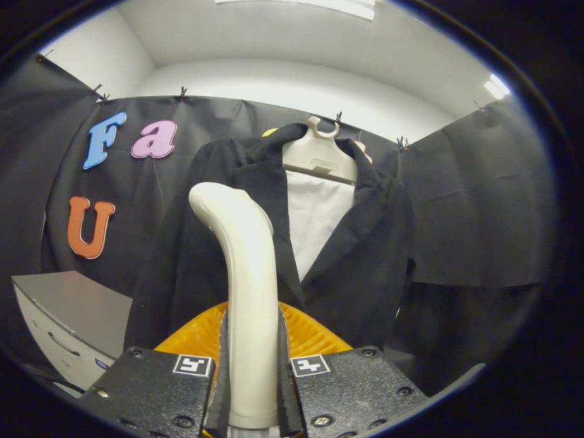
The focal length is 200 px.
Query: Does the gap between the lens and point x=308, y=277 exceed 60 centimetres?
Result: Nope
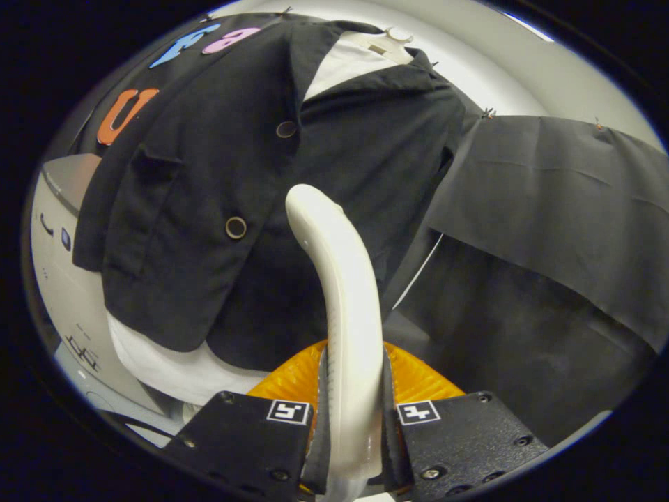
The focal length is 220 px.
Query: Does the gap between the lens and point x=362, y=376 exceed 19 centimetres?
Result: Nope
